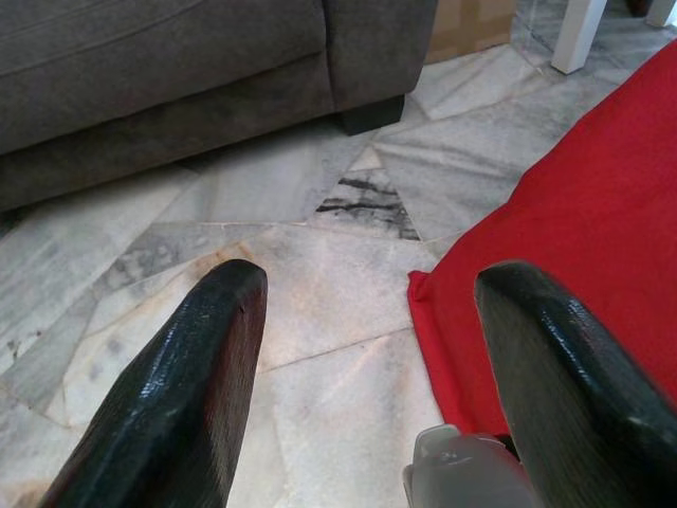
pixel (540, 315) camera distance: 0.073 m
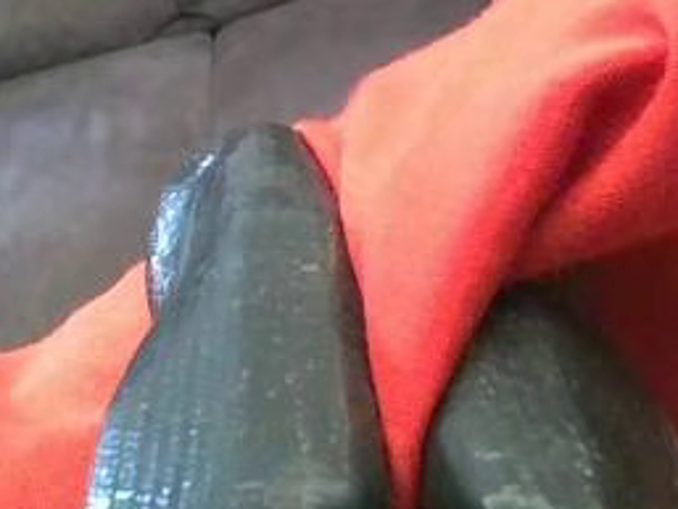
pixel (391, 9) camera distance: 0.944 m
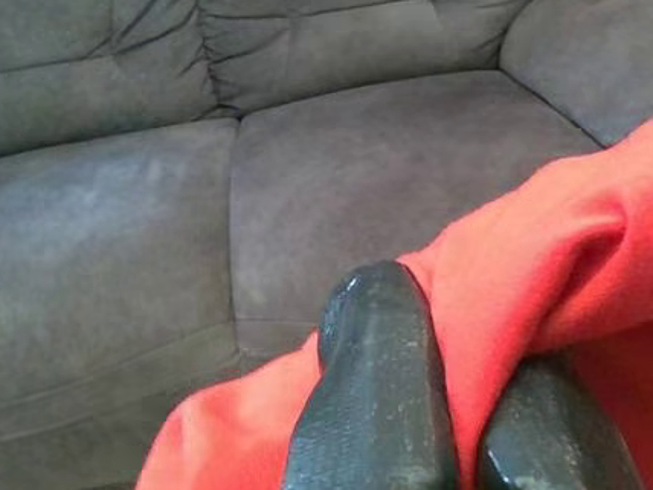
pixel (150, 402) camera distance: 0.650 m
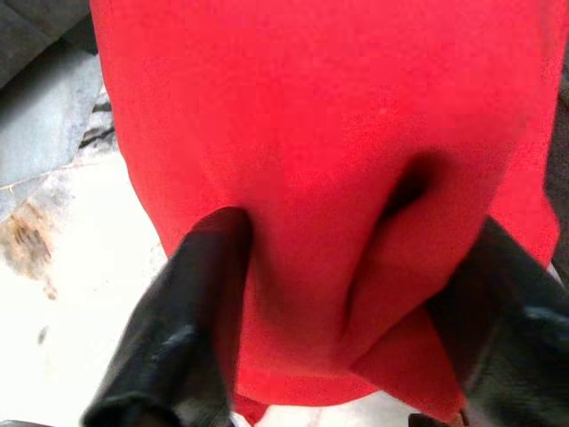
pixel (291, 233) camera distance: 0.073 m
